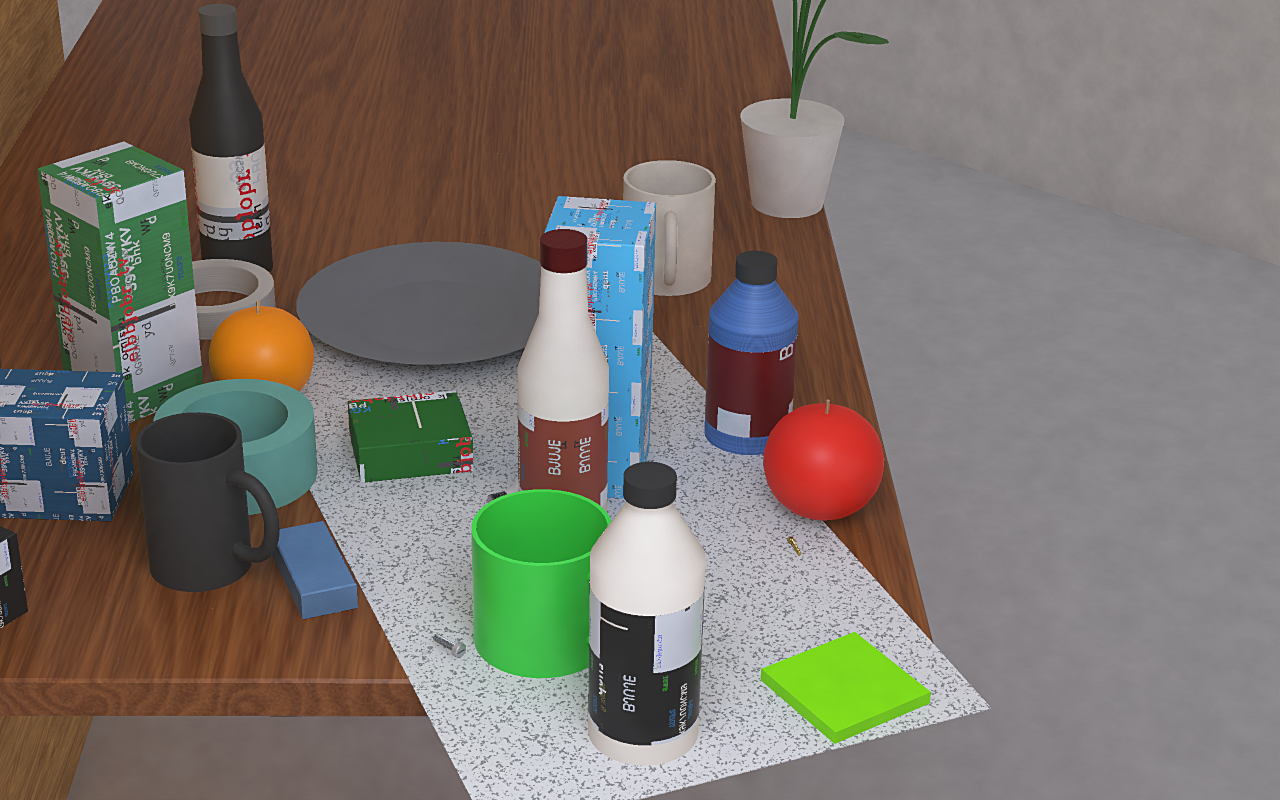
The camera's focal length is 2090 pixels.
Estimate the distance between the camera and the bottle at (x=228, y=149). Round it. ~6 ft
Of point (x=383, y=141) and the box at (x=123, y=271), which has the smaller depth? the box at (x=123, y=271)
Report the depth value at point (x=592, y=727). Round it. ~4 ft
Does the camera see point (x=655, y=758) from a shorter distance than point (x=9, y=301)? yes
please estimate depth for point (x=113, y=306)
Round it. ~5 ft
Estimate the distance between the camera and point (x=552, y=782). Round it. ~4 ft
